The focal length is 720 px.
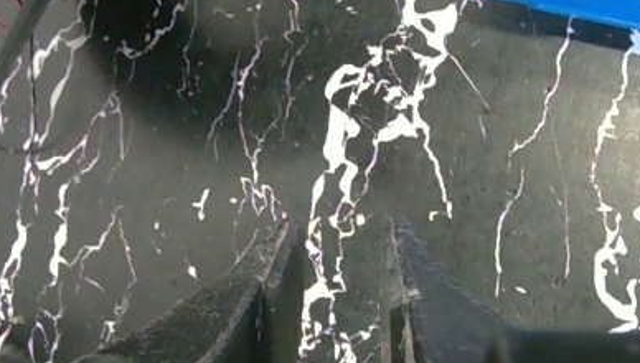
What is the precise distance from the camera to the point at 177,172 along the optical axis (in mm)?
388

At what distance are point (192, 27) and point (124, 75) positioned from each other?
0.052m

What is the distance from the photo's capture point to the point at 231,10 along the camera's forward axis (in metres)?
0.383

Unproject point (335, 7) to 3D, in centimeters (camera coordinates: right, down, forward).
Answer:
(0.8, -8.6, 35.1)

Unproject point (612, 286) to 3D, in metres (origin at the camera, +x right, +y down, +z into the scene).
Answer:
(0.115, 0.041, 0.274)

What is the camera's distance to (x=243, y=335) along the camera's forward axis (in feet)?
0.307

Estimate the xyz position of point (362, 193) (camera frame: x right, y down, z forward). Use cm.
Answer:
(2.0, 0.5, 33.3)

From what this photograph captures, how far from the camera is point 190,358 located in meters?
0.078

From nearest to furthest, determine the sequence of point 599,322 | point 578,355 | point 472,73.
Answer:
point 578,355 < point 599,322 < point 472,73

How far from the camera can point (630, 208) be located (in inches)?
10.76

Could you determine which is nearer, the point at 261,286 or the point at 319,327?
the point at 261,286

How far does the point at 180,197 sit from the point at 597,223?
212 mm

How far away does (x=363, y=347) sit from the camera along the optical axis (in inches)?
12.72

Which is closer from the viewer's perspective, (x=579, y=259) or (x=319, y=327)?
(x=579, y=259)

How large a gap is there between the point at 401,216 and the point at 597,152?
0.294 ft

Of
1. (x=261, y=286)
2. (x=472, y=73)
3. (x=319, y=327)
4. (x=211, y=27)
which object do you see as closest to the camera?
(x=261, y=286)

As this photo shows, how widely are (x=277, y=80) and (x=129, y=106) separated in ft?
0.323

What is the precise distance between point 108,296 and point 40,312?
52 mm

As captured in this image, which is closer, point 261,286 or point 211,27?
point 261,286

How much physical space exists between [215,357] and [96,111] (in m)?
0.367

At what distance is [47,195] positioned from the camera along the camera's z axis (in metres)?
0.434

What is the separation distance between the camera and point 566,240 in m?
0.284

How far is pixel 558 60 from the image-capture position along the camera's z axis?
294 mm
